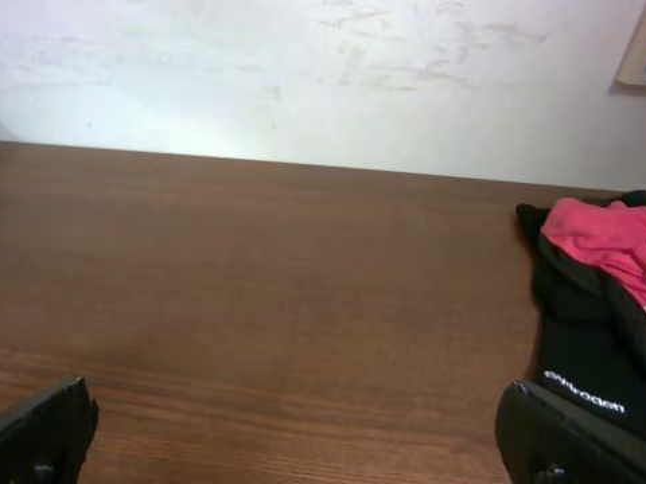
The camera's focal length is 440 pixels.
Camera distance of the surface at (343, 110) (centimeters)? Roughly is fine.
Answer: 58 centimeters
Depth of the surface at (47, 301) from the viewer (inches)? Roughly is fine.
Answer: 14 inches
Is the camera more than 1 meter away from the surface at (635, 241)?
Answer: no
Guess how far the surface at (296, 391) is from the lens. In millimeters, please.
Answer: 297 millimeters
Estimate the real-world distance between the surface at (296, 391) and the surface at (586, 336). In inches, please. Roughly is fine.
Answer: 9 inches
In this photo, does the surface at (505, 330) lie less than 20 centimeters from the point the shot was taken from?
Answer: no
